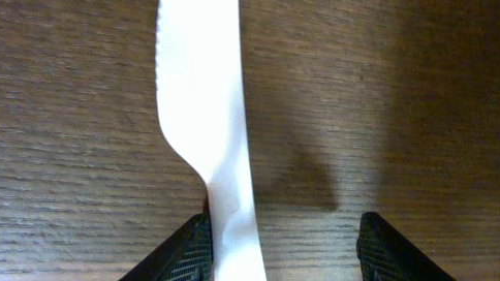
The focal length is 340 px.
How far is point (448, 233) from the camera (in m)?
0.115
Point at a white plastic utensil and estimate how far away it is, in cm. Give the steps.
Location: (198, 48)
Endpoints: (159, 116), (243, 109)
Size in pixels = √((243 − 159)² + (116 − 109)²) = 84 px
Real size ≈ 2.3 cm
Distance from the camera = focal length × real size ÷ size in pixels = 340 × 2.3 ÷ 84 = 9.3 cm
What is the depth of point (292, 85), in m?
0.096
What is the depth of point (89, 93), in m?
0.087
